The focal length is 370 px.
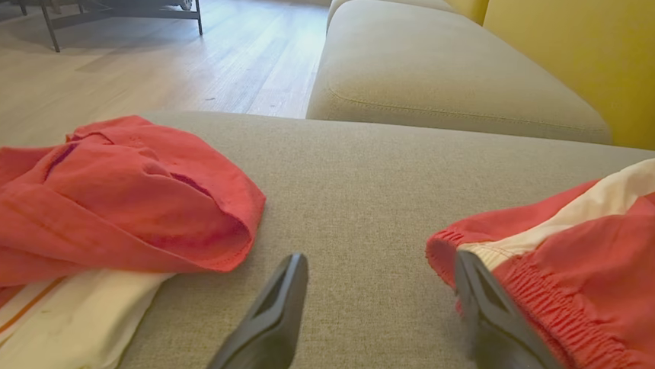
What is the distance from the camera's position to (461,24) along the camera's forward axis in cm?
116.5

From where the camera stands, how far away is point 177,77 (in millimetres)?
1468

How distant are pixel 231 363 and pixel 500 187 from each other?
294 mm

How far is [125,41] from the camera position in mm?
1776

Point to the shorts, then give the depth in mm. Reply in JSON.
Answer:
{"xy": [653, 290], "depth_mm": 176}

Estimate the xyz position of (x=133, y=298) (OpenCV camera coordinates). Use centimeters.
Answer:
(-9.6, 5.7, 19.5)

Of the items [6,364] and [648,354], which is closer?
[648,354]

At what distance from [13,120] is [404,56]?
108.9cm

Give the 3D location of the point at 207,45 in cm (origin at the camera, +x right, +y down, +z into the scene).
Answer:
(-54.1, -63.3, 181.5)

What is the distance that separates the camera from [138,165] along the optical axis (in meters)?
0.22

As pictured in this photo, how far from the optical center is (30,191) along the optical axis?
0.677 ft

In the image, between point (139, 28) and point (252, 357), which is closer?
point (252, 357)

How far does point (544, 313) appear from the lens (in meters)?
0.15

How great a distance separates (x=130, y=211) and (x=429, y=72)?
24.79 inches

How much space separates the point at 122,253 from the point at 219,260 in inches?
1.89

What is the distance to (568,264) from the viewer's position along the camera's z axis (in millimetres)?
172

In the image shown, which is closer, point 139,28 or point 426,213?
point 426,213

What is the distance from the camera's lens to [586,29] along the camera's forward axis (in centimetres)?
75.1
